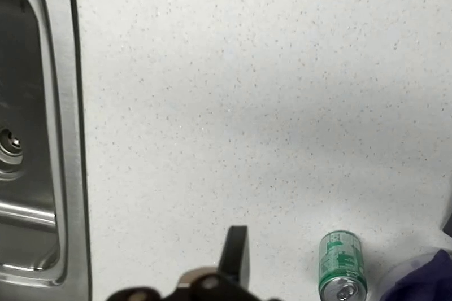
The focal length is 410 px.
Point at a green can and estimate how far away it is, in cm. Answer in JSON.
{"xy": [342, 282], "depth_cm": 47.0}
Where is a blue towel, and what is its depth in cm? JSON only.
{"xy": [438, 296], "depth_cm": 51.2}
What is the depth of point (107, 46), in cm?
47.9
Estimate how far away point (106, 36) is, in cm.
47.4
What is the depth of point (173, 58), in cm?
47.6
